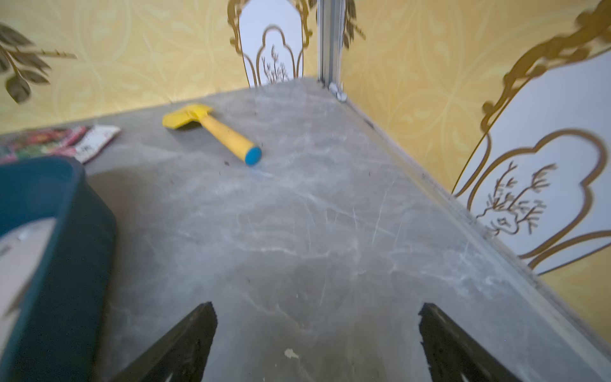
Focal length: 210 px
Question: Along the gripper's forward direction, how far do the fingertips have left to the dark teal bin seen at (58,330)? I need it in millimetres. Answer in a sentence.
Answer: Along the tool axis, the dark teal bin seen at (58,330) sits beyond the tool tip by 10 millimetres.

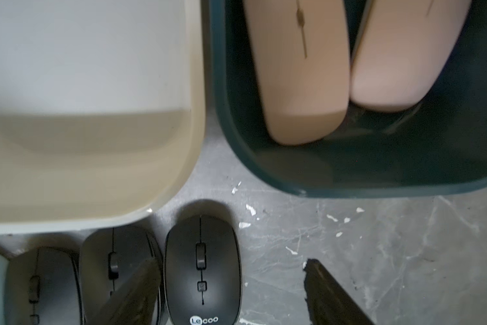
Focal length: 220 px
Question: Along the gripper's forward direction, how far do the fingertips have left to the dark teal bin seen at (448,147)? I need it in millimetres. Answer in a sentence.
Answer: Along the tool axis, the dark teal bin seen at (448,147) sits beyond the tool tip by 63 millimetres.

